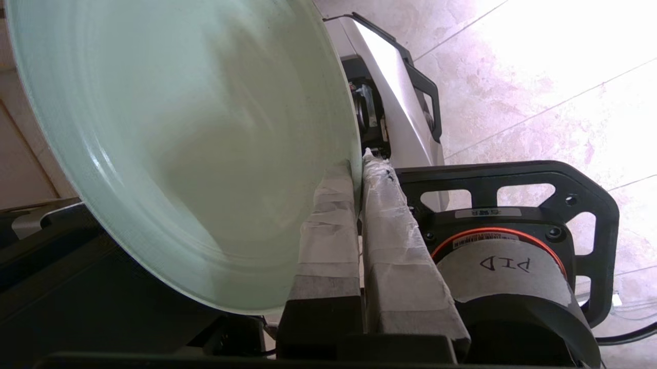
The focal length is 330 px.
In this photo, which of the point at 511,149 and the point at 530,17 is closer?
the point at 530,17

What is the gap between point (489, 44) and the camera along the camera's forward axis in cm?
91.0

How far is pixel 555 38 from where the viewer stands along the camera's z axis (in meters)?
0.863

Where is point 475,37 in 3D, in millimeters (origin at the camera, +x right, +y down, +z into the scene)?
(403, -417, 913)

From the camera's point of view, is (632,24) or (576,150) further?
(576,150)

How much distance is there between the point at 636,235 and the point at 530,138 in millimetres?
502

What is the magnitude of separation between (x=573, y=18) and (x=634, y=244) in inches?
30.81

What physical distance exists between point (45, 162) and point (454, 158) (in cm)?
192.1

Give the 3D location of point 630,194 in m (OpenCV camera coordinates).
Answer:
(0.929, 0.026, 1.009)

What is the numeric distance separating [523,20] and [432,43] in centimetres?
23.6

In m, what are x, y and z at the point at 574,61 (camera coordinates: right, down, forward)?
(0.654, -0.338, 0.875)

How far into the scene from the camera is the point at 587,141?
3.161 ft

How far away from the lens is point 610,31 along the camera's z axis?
2.703 feet

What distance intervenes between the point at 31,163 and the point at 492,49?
2085mm

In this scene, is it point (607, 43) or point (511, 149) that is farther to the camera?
point (511, 149)

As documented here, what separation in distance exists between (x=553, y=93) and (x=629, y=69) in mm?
170

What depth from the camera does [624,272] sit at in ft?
3.763

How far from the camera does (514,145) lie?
1.029 meters

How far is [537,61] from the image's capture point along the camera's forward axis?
90.0 centimetres

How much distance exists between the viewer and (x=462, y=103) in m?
1.009

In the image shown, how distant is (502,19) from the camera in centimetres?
87.4
